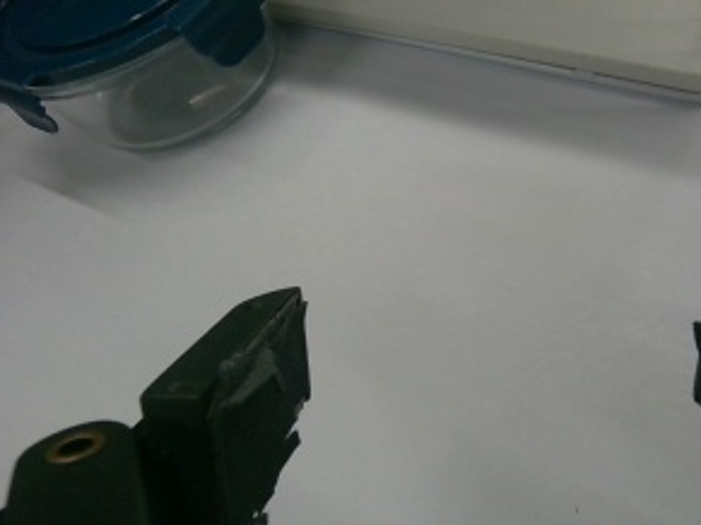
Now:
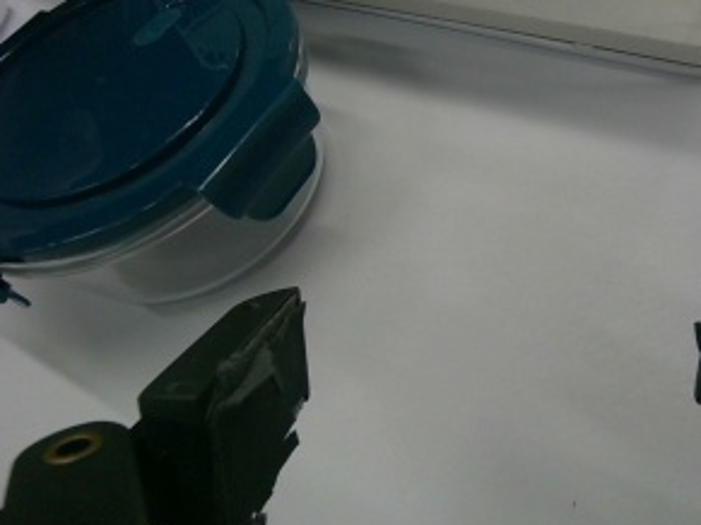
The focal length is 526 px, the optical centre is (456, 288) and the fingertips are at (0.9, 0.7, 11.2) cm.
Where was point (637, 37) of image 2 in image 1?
[634, 64]
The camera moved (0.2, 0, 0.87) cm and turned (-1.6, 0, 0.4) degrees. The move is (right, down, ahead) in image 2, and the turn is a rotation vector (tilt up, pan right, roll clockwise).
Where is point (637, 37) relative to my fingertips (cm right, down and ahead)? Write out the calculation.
Match in image 1: (634, 64)
Lens distortion: small
With the camera's turn undone = (634, 64) rotated by (1.6, 0, -0.4) degrees = (635, 45)
Shift in y = 45 − 37 = 8 px, too small to triangulate
Estimated depth ≈ 22.6 cm
Right of the camera = (x − centre x) × depth ÷ focal length = (637 − 456) × 22.6 ÷ 526 = 7.8 cm
Down from the camera = (y − centre y) × depth ÷ focal length = (37 − 288) × 22.6 ÷ 526 = -10.8 cm
Offset = (right, down, depth) − fingertips = (7.8, -10.8, 22.6) − (0.9, 0.7, 11.2) = (6.9, -11.5, 11.4) cm
Between the fingers? no
